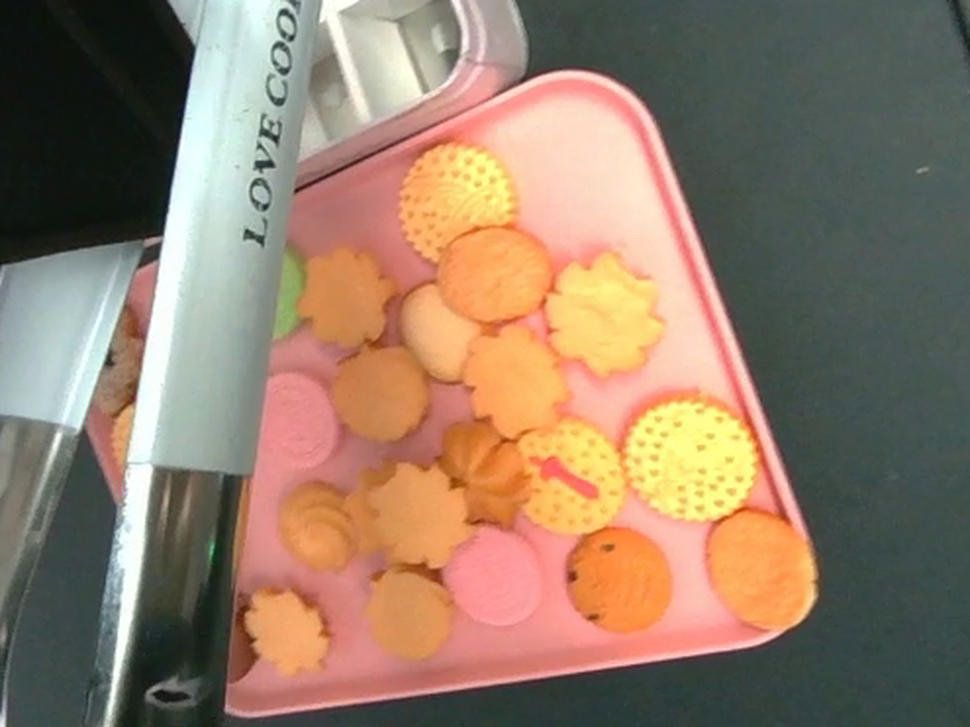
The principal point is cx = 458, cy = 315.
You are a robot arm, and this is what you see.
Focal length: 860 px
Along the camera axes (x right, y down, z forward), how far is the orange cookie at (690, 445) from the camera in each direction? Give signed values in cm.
[8.3, 4.7, 30.5]
